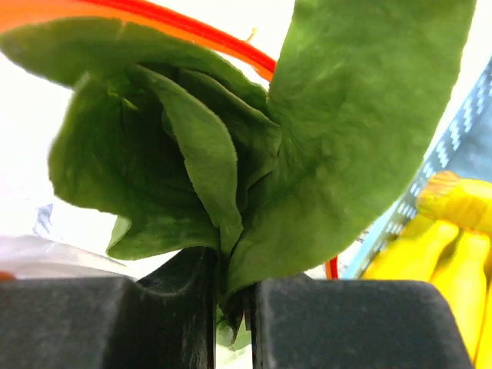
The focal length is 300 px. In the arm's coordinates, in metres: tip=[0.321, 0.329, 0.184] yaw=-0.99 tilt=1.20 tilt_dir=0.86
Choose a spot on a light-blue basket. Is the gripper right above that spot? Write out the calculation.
Light-blue basket: at (462, 151)
Where the gripper would land: (233, 223)
Error right in the picture ~ 0.106 m
Error up in the picture ~ 0.063 m
Picture right, in the arm's axes = (cos(yaw), sin(yaw)) = (cos(-0.99), sin(-0.99)) = (0.549, -0.836)
Picture up, in the arm's axes = (-sin(yaw), cos(yaw)) = (0.836, 0.549)
Move = error right * picture right + error up * picture up = 0.106 * (0.549, -0.836) + 0.063 * (0.836, 0.549) = (0.111, -0.054) m
Goal = tip + move = (0.321, 0.329) + (0.111, -0.054) = (0.432, 0.275) m
Distance to move = sqrt(0.111**2 + (-0.054)**2) = 0.123 m
Lined up (within 0.02 m)? 0.123 >= 0.02, so no
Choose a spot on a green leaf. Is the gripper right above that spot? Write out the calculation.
Green leaf: at (204, 140)
Where the gripper would land: (233, 223)
Error right in the picture ~ 0.030 m (measured in the arm's xy plane; from this camera angle, the point appears left of the landing spot)
Error up in the picture ~ 0.019 m
Picture right, in the arm's axes = (cos(yaw), sin(yaw)) = (cos(-0.99), sin(-0.99)) = (0.549, -0.836)
Picture up, in the arm's axes = (-sin(yaw), cos(yaw)) = (0.836, 0.549)
Move = error right * picture right + error up * picture up = 0.030 * (0.549, -0.836) + 0.019 * (0.836, 0.549) = (0.032, -0.015) m
Goal = tip + move = (0.321, 0.329) + (0.032, -0.015) = (0.353, 0.314) m
Distance to move = sqrt(0.032**2 + (-0.015)**2) = 0.035 m
Lined up (within 0.02 m)? 0.035 >= 0.02, so no
